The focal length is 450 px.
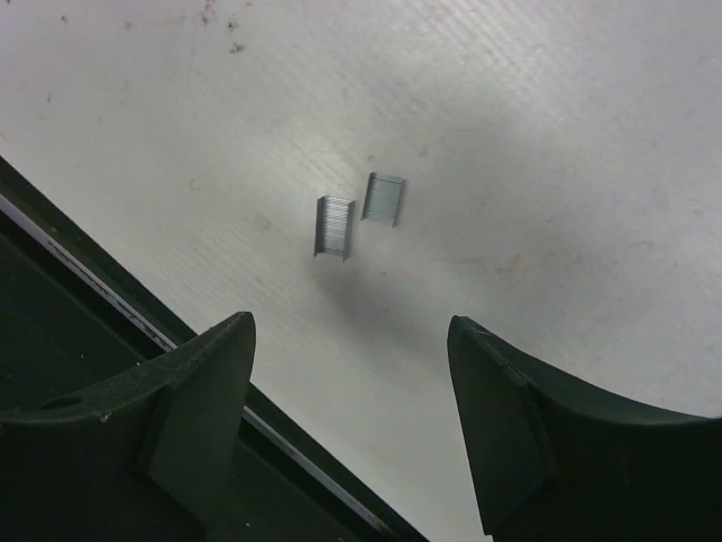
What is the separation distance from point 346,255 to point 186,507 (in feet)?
0.358

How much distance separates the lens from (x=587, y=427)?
2.40 inches

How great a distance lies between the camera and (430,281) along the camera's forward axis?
0.576 ft

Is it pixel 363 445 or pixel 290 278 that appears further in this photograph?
pixel 363 445

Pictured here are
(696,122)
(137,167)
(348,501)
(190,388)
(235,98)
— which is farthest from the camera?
(348,501)

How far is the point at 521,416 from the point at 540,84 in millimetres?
111

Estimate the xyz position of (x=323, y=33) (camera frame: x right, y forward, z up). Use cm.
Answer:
(-1.2, 15.4, 8.3)

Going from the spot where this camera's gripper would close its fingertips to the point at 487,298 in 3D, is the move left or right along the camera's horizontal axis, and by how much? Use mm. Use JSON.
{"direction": "right", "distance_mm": 53}

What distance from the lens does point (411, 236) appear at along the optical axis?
171 millimetres

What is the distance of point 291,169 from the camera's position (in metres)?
0.174

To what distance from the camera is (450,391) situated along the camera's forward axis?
19.0 cm

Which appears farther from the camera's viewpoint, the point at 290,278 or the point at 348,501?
the point at 348,501

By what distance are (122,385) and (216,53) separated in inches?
5.17

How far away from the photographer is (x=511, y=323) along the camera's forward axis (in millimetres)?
174

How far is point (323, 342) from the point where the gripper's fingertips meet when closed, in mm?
51

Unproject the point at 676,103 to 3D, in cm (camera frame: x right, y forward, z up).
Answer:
(9.9, 13.7, 5.2)

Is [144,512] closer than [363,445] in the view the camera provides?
Yes

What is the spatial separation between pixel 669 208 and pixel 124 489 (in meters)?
0.170

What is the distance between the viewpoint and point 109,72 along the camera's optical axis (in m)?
0.178

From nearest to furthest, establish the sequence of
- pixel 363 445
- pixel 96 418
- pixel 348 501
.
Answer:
1. pixel 96 418
2. pixel 363 445
3. pixel 348 501

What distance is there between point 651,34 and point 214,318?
0.644 ft

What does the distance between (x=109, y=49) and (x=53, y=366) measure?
6.70 inches

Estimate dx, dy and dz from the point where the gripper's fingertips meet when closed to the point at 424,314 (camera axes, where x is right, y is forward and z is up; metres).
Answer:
(0.030, 0.032, 0.000)

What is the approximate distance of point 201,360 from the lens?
3.93 inches

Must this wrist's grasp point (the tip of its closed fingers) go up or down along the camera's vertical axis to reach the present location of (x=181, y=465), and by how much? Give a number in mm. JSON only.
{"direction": "down", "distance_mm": 20}

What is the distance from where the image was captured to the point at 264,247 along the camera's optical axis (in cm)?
18.8

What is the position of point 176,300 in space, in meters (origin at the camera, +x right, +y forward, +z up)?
(-0.086, 0.208, -0.015)
